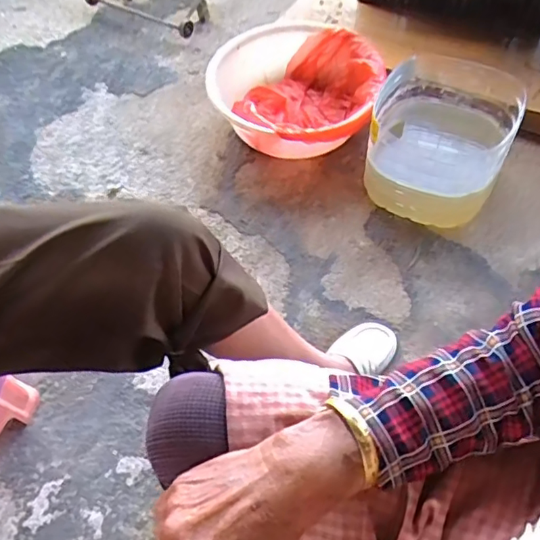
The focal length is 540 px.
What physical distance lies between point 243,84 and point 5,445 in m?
0.916

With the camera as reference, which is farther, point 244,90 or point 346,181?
point 244,90

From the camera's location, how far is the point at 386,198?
1.014 meters

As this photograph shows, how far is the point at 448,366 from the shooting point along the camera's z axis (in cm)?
38.1

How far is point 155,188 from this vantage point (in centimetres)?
115.8

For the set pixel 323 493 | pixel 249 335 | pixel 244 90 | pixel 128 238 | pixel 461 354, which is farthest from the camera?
pixel 244 90

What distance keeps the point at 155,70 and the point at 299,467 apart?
121.0 cm

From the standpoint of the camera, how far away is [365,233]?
1028mm

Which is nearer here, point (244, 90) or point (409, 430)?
point (409, 430)

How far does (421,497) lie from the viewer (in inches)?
14.86

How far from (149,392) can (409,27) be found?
0.965 metres

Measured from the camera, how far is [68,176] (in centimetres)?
115.9

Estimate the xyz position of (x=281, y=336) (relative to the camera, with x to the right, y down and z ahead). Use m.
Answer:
(0.015, 0.087, 0.703)

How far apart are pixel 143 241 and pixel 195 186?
664mm

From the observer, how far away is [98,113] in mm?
1253

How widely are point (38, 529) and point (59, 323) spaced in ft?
1.389

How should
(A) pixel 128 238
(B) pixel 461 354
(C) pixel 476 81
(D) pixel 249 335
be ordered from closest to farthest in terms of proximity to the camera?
(B) pixel 461 354
(A) pixel 128 238
(D) pixel 249 335
(C) pixel 476 81

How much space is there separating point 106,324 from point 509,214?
2.614 feet

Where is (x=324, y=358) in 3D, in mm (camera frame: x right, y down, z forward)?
(80, 131, 792)

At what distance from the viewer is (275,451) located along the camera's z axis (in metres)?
0.360

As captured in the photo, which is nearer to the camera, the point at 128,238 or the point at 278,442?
the point at 278,442

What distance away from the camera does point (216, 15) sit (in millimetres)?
1469

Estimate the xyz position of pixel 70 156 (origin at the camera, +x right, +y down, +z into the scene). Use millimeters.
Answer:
(-445, -252, 1194)
